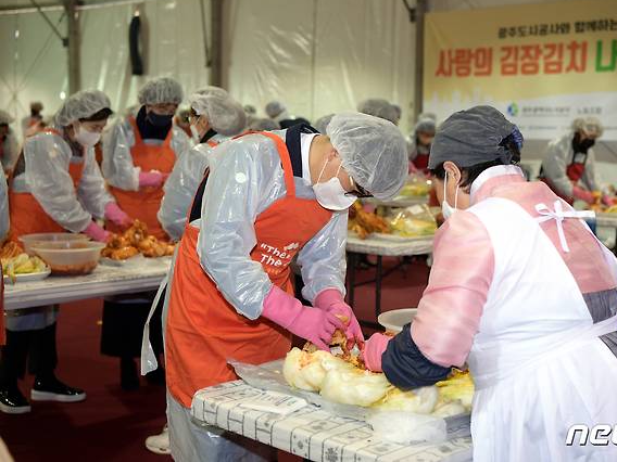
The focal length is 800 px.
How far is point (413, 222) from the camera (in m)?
5.676
